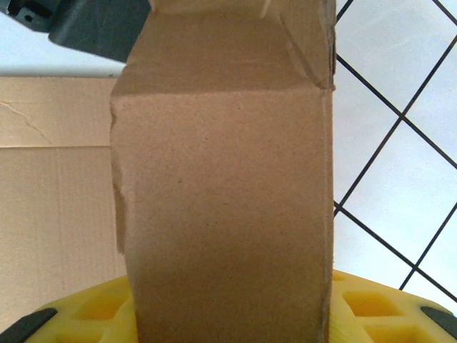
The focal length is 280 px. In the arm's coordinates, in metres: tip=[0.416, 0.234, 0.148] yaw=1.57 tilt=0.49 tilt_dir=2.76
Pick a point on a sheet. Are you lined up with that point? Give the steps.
Sheet: pixel (53, 193)
Going straight down, the gripper lands at: (234, 278)
Offset right in the picture ≈ -0.108 m
Offset up in the picture ≈ 0.023 m
Picture right, in the arm's axes = (cos(yaw), sin(yaw)) = (cos(1.57), sin(1.57)) = (0.001, 1.000)
Picture up, in the arm's axes = (-sin(yaw), cos(yaw)) = (-1.000, 0.001)
Move = offset right × picture right + offset up × picture up = -0.108 × (0.001, 1.000) + 0.023 × (-1.000, 0.001) = (-0.023, -0.108) m
Goal = tip + move = (0.416, 0.234) + (-0.023, -0.108) = (0.393, 0.126) m
Distance to move = √((-0.023)² + (-0.108)²) = 0.110 m
Lined up (within 0.02 m)? 0.110 ≥ 0.02, so no
